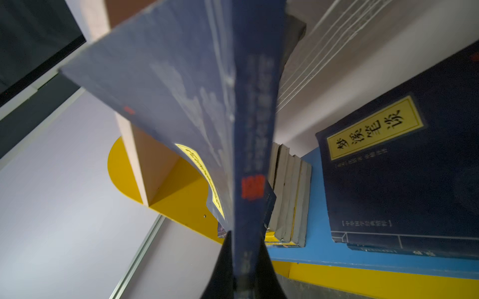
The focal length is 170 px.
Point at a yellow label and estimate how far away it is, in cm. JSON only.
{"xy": [396, 119], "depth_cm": 15.4}
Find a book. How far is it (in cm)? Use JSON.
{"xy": [400, 160], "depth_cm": 14.6}
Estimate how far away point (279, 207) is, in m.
0.263
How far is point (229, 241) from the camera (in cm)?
8.0
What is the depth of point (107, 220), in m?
0.641
